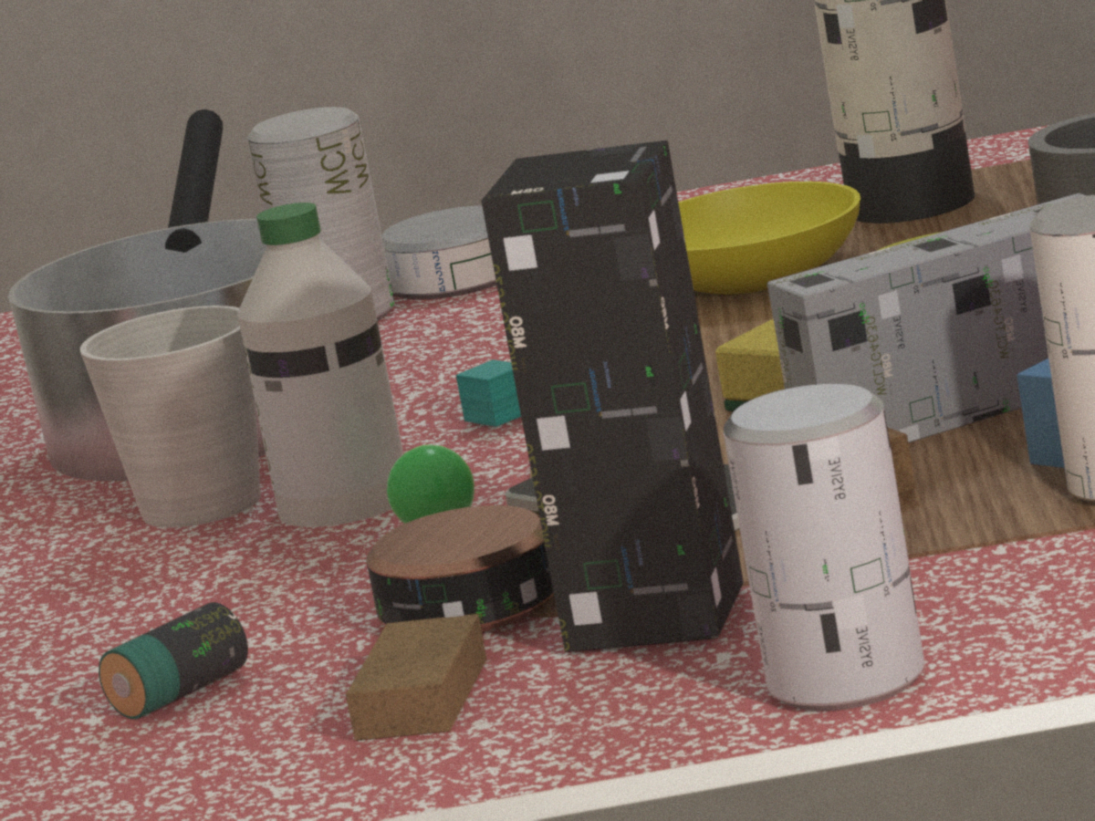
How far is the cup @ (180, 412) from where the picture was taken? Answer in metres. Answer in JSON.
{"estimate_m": 2.05}

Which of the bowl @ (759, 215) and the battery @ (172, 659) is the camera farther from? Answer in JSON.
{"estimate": "bowl"}

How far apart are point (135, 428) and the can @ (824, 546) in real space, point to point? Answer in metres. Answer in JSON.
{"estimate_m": 0.52}

